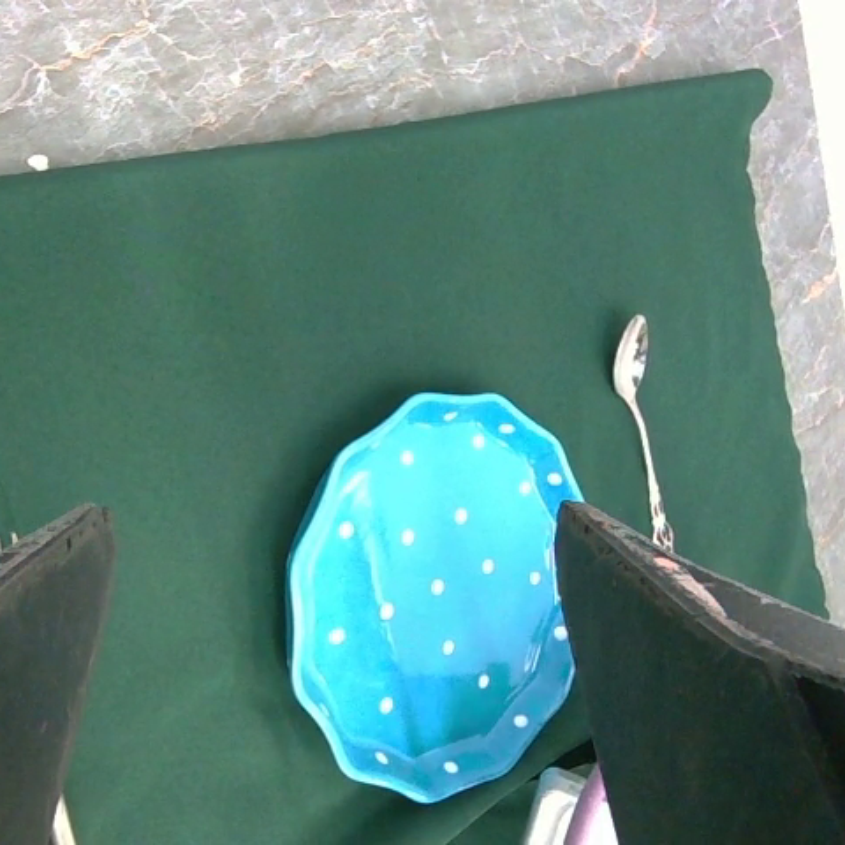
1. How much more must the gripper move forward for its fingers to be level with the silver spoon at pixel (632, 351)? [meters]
Around 0.25 m
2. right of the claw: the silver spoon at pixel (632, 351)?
Yes
